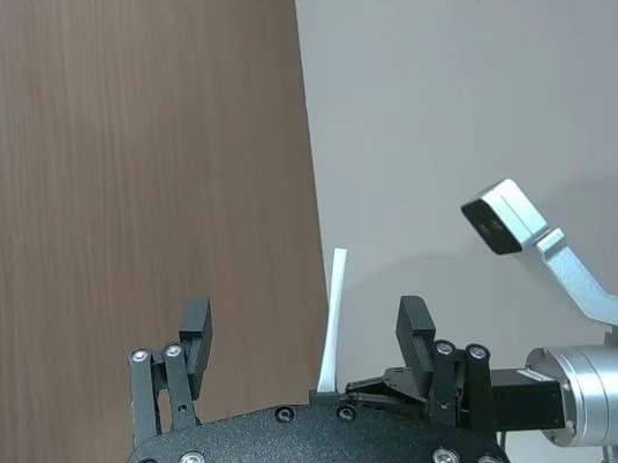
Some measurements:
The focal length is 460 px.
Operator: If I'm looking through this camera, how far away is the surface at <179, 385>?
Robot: 6.2 inches
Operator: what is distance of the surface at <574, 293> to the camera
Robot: 11.1 inches
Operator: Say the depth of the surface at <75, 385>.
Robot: 13.8 inches
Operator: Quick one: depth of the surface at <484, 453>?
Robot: 4.9 inches
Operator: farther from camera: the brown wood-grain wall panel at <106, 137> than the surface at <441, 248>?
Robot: nope
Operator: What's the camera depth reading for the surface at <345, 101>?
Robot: 32.1 inches
